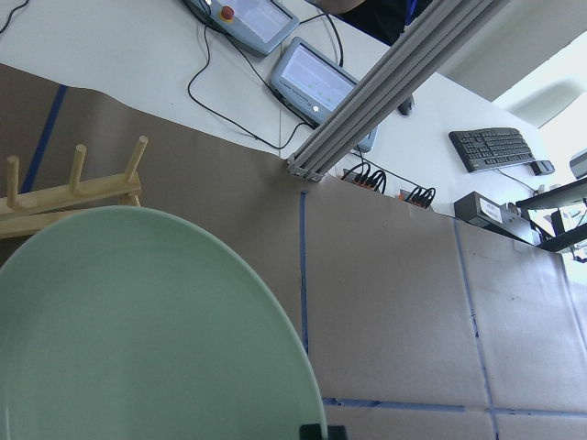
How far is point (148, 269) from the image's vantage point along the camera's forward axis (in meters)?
0.200

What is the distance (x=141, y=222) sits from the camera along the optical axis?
0.639 ft

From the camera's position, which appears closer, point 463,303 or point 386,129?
point 463,303

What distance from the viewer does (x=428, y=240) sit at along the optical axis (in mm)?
887

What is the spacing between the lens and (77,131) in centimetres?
59.3

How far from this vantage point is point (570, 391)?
0.914 m

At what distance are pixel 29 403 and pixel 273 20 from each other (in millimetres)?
1063

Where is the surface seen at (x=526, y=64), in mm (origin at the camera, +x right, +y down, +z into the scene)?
(1226, -830, 2238)

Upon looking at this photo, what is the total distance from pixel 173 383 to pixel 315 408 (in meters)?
0.065

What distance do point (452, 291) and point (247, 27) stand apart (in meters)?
0.752

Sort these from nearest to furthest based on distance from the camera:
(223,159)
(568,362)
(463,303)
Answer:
1. (223,159)
2. (463,303)
3. (568,362)

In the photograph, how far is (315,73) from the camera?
3.494ft

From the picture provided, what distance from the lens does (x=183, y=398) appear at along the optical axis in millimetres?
190

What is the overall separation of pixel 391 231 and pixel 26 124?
62.9 cm

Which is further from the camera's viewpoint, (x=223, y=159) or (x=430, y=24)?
(x=223, y=159)

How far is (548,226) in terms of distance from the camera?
1.341m

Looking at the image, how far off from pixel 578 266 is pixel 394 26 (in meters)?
0.976

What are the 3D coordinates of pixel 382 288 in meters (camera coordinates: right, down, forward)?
(0.158, 0.119, 0.760)

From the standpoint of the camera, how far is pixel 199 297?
197mm

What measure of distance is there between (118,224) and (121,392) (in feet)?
0.250

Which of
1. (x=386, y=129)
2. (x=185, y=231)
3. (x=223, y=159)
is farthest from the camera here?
(x=386, y=129)

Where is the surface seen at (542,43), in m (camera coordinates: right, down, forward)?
(1.272, -0.912, 2.166)

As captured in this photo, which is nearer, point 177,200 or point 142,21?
point 177,200
